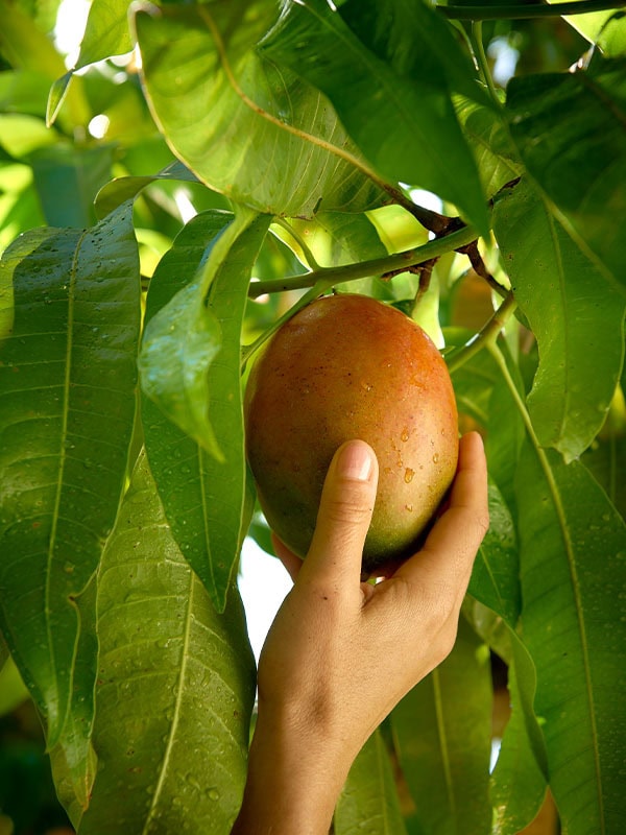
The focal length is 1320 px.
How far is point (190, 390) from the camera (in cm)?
42.2
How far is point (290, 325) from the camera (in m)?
0.583
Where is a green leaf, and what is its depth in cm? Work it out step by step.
Pixel: (167, 443)
Endpoints: (208, 214), (214, 602)
Size in pixels = √((214 - 208)² + (602 - 214)²) = 388 px
Actual size ≈ 14.9 cm
Distance = focal length · actual size / size in pixels = 1320 · 14.9 / 388 = 50.7 cm
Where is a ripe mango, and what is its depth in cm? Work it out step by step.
Pixel: (344, 404)
Endpoints: (330, 295), (376, 573)
Size in pixels = √((376 - 330)² + (573 - 295)²) = 282 px
Actual size ≈ 11.9 cm
Distance = focal length · actual size / size in pixels = 1320 · 11.9 / 282 = 55.7 cm
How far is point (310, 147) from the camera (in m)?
0.519
